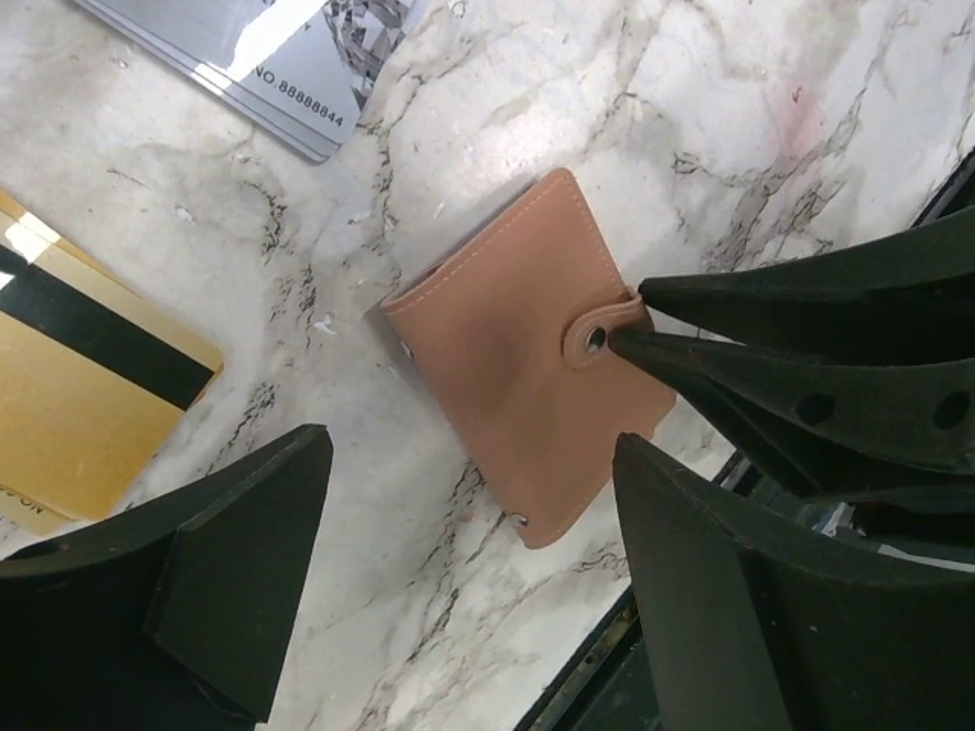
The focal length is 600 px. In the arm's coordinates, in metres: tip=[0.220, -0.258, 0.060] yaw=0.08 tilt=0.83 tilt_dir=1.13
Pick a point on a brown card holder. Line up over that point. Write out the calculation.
Brown card holder: at (506, 328)
Where the gripper would land: (399, 408)
Offset right in the image ≈ 0.029 m
Offset up in the image ≈ 0.025 m
Image right, in the arm's axes = (cos(yaw), sin(yaw)) = (cos(0.08), sin(0.08)) = (0.997, 0.080)
Image up, in the arm's axes = (-sin(yaw), cos(yaw)) = (-0.080, 0.997)
Move = offset right × image right + offset up × image up = 0.029 × (0.997, 0.080) + 0.025 × (-0.080, 0.997) = (0.027, 0.027) m
New position = tip + move = (0.220, -0.258) + (0.027, 0.027) = (0.247, -0.231) m
Length of the move = √(0.027² + 0.027²) = 0.038 m
Lined up before the move (within 0.02 m)? 0.038 ≥ 0.02, so no
